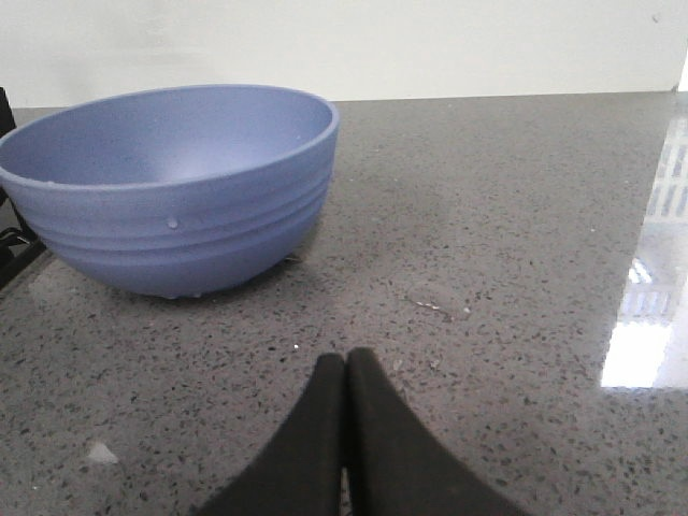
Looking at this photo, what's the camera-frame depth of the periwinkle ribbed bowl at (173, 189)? Roughly 179 millimetres.
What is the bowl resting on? The bowl is resting on the speckled counter.
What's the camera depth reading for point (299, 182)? Around 209 millimetres.
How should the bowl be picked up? Grip it gently by the rim and keep it level as you lift.
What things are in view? A bowl, a speckled counter, dark gripper tips
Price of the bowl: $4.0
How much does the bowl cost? $4.0
